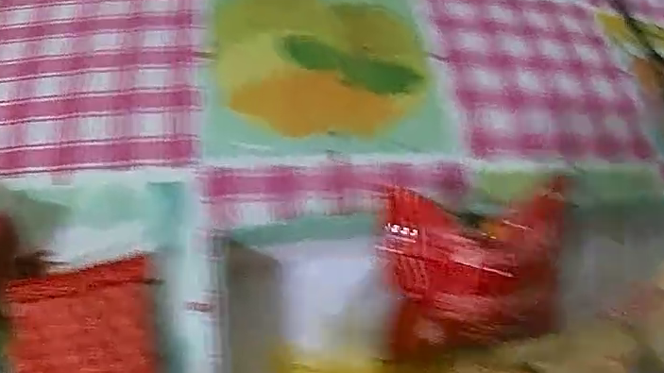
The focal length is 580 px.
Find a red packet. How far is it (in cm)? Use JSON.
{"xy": [470, 286], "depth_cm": 19.2}
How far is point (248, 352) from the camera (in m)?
0.213
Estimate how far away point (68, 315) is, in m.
0.199
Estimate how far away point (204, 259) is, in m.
0.230
